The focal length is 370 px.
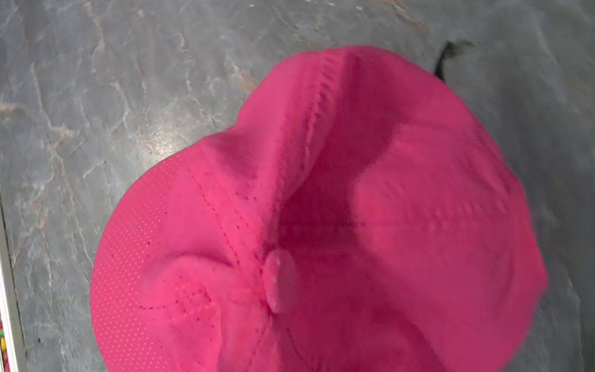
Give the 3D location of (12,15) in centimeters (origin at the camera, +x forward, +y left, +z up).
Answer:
(30.8, 25.5, 14.3)

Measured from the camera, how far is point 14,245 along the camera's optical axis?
29.3 centimetres

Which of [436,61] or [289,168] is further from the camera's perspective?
[436,61]

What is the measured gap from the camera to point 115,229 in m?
0.246

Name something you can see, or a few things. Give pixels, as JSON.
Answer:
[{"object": "pink cap", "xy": [325, 270]}]

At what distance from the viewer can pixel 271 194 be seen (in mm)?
111

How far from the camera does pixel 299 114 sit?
4.74 inches

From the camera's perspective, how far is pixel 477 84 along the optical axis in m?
0.245

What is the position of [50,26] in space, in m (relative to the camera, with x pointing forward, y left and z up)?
(0.300, 0.213, 0.128)

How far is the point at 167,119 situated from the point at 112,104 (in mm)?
52

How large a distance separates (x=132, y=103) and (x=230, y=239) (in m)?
0.218

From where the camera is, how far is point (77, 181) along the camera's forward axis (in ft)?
0.939

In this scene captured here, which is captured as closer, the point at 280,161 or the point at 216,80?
the point at 280,161

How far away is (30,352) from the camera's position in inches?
11.16

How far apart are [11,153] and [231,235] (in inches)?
12.05

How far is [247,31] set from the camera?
0.270 m

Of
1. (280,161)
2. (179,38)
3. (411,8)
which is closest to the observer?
(280,161)

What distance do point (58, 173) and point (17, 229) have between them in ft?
0.214
